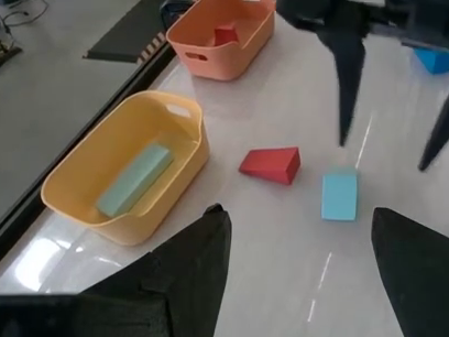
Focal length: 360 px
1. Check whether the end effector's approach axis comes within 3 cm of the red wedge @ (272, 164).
no
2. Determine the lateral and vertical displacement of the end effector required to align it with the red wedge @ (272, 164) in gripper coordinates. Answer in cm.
It's 0.9 cm left and 6.7 cm down in the gripper's frame.
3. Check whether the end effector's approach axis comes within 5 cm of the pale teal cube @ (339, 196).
no
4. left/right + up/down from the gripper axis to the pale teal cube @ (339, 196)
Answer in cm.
Shift 4.9 cm right and 8.2 cm down.
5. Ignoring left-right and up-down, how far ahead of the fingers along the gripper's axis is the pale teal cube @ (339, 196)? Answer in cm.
Around 18.6 cm forward.
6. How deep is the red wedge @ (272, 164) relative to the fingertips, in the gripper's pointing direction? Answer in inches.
8.9 in.
